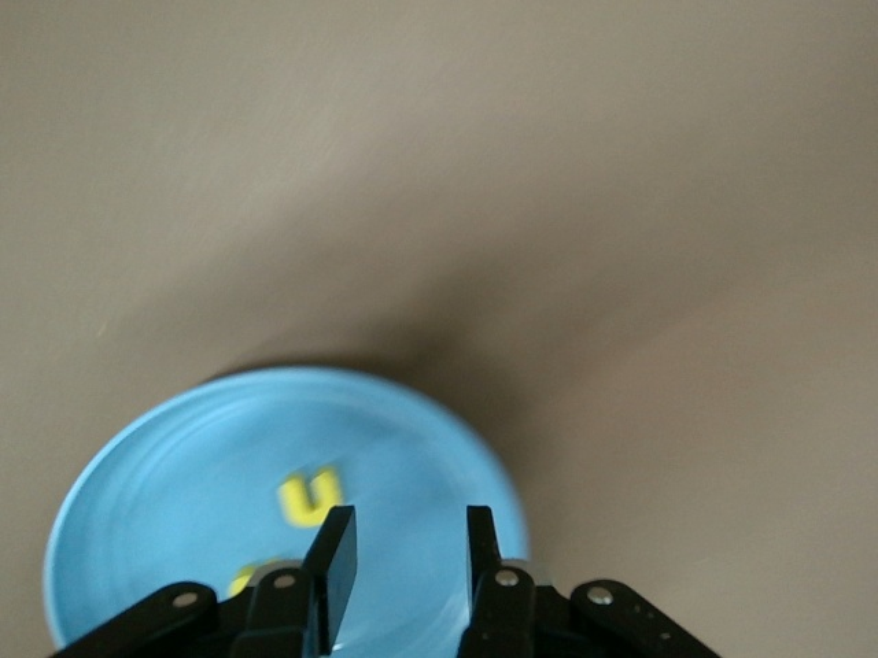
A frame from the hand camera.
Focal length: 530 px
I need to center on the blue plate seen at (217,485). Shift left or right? left
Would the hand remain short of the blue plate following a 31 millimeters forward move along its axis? yes
